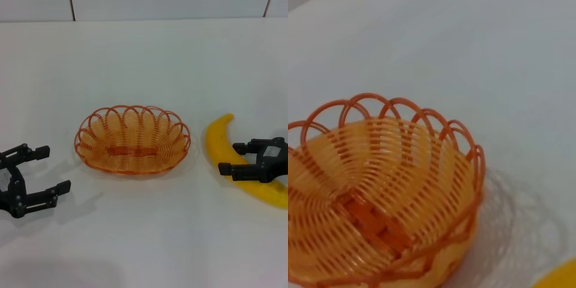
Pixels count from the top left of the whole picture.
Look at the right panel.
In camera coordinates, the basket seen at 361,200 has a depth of 35.3 centimeters.
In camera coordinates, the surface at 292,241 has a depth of 32.9 centimeters.
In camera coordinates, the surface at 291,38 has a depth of 74.3 centimeters.
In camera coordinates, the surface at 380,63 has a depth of 57.7 centimeters.
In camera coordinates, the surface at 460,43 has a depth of 55.4 centimeters.
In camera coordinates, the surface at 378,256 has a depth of 31.3 centimeters.
